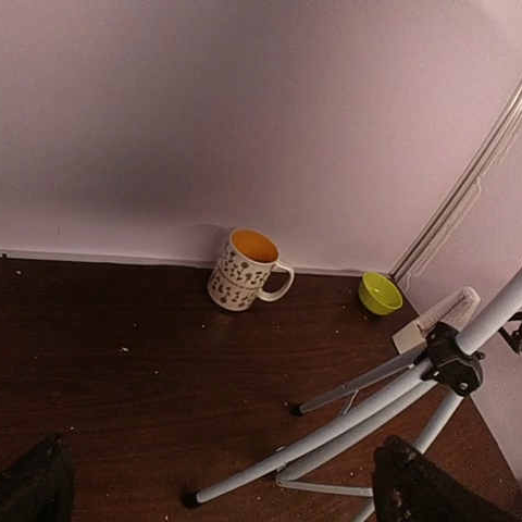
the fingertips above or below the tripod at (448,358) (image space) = below
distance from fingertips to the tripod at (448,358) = 0.204 m
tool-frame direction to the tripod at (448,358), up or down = down
